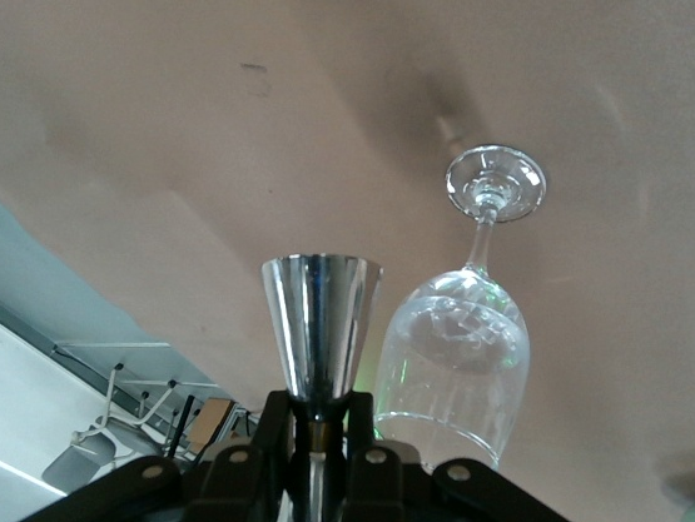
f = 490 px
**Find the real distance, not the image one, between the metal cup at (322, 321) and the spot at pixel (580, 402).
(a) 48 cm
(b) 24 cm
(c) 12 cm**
(a)

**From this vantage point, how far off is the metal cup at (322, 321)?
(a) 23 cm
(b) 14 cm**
(b)

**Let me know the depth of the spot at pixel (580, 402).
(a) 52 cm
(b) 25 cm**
(a)

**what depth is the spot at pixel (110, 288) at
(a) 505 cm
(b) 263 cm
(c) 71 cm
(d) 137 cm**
(c)

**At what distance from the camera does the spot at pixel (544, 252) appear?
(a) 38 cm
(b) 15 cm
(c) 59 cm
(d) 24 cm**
(a)

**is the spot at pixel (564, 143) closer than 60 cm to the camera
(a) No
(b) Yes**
(b)

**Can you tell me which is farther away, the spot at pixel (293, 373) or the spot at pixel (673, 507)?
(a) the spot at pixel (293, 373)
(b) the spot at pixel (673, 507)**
(b)

